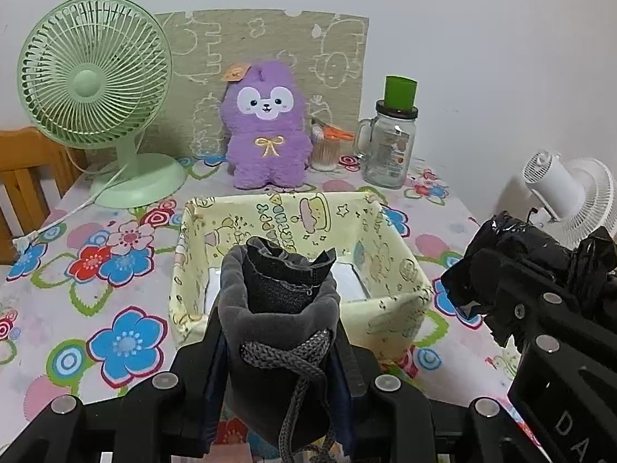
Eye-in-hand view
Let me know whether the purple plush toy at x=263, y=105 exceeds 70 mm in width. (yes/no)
yes
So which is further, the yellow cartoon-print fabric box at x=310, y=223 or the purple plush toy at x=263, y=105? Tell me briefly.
The purple plush toy is the farther one.
